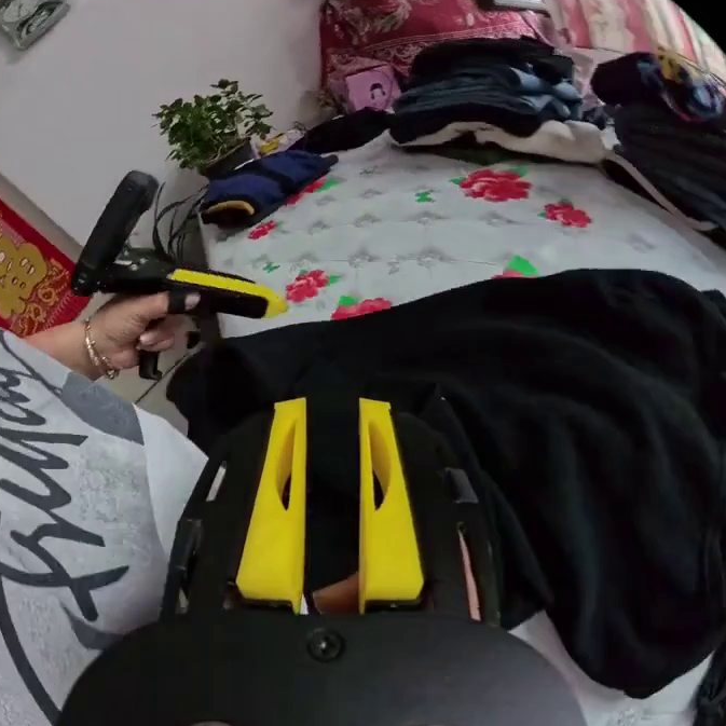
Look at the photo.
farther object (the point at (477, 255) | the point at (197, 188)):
the point at (197, 188)
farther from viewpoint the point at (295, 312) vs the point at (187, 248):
the point at (187, 248)
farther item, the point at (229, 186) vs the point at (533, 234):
the point at (229, 186)
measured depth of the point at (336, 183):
763 millimetres
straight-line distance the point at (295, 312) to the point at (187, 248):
1315 millimetres
